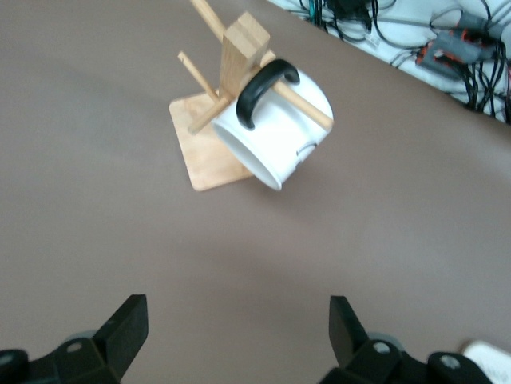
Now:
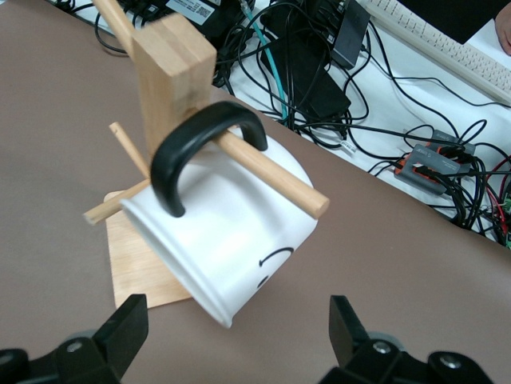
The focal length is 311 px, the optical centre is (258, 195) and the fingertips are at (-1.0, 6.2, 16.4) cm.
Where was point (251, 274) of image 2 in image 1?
[291, 159]
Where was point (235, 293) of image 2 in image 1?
[283, 171]
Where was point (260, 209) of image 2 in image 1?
[296, 121]
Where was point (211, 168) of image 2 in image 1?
[267, 98]
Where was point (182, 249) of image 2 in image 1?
[254, 149]
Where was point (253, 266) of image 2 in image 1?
[293, 155]
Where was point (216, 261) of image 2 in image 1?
[272, 154]
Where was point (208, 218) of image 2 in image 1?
[268, 128]
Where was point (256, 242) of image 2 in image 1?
[294, 139]
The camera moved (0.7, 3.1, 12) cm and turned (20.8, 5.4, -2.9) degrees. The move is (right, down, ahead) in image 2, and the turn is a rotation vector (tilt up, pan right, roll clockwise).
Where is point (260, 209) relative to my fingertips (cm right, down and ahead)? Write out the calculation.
Match in image 1: (296, 121)
Lens distortion: small
With the camera's turn undone = (296, 121) rotated by (-20.8, -5.4, 2.9) degrees = (267, 237)
Parallax in y = 237 - 209 = 28 px
Pixels from centre = 237 - 195 = 42 px
Depth = (focal length · move down - pixels from centre · move ahead) / parallax = (311 · 3.1 - 42 · 12) / 28 = (964.1 - 504) / 28 = 460.1 / 28 = 16.4 cm
Right of the camera = (x - centre x) · depth / focal length = (260 - 258) · 16.4 / 311 = 0.1 cm
Down from the camera = (y - centre y) · depth / focal length = (209 - 195) · 16.4 / 311 = 0.7 cm
From the fingertips = (right, down, depth) - fingertips = (0.1, 0.7, 16.4) - (-1.0, 6.2, 16.4) = (1.1, -5.5, 0.0) cm
Would closing now pinch that exact spot? no
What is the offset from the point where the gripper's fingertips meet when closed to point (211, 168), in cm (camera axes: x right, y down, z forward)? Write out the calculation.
Match in image 1: (267, 98)
Lens distortion: small
With the camera's turn undone = (267, 98) rotated by (-20.8, -5.4, 2.9) degrees = (239, 214)
Parallax in y = 214 - 168 = 46 px
Pixels from centre = 214 - 195 = 19 px
Depth = (focal length · move down - pixels from centre · move ahead) / parallax = (311 · 3.1 - 19 · 12) / 46 = (964.1 - 228) / 46 = 736.1 / 46 = 16.0 cm
Right of the camera = (x - centre x) · depth / focal length = (211 - 258) · 16.0 / 311 = -2.4 cm
Down from the camera = (y - centre y) · depth / focal length = (168 - 195) · 16.0 / 311 = -1.4 cm
From the fingertips = (right, down, depth) - fingertips = (-2.4, -1.4, 16.0) - (-1.0, 6.2, 16.4) = (-1.4, -7.6, -0.4) cm
Would closing now pinch that exact spot? no
